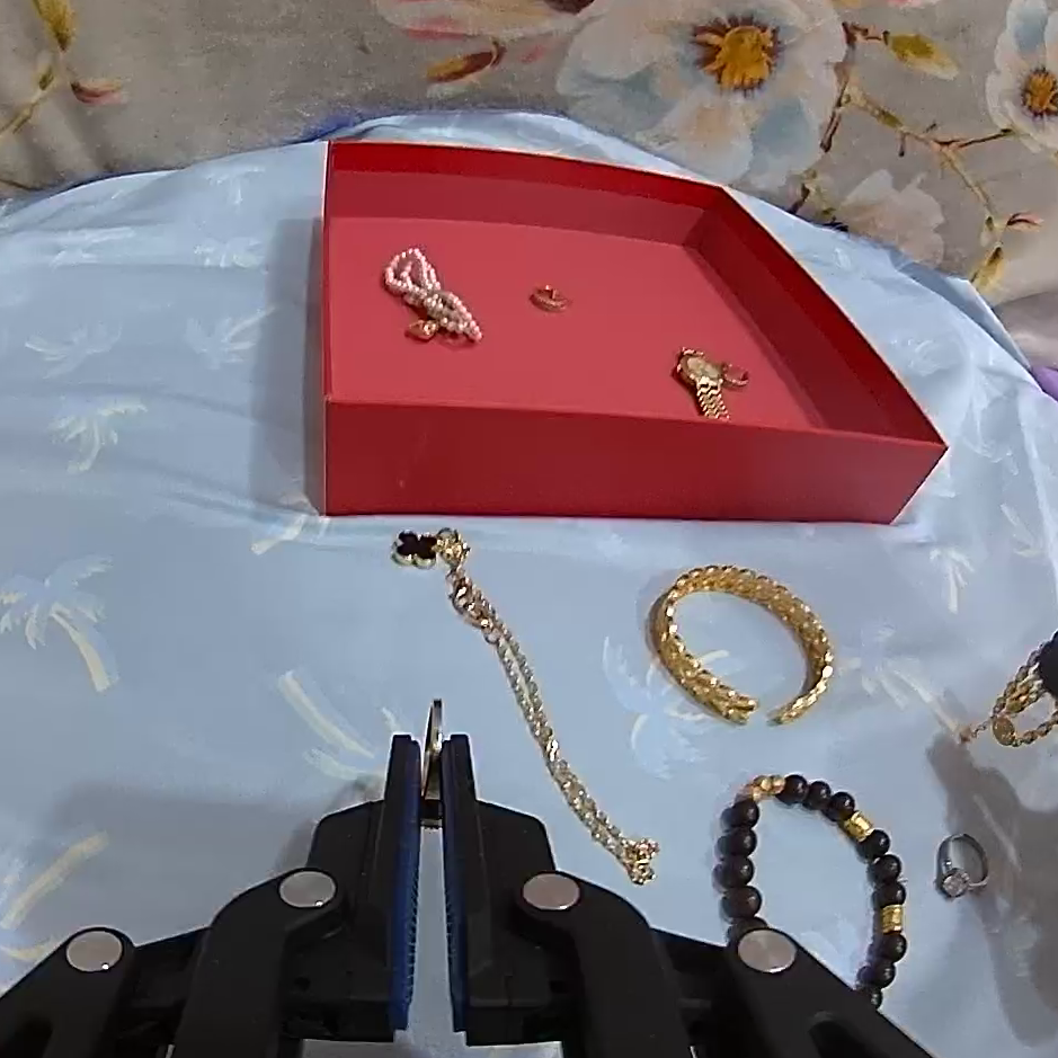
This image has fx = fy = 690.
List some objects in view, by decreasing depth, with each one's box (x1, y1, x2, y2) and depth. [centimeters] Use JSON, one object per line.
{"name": "red box", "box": [311, 142, 944, 522], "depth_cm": 30.7}
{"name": "gold watch", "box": [674, 348, 748, 419], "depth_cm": 28.9}
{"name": "gold bangle", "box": [650, 566, 834, 723], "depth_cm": 18.4}
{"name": "black bead bracelet", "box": [717, 774, 907, 1007], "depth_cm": 14.6}
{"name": "silver ring", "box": [936, 833, 989, 899], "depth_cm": 14.4}

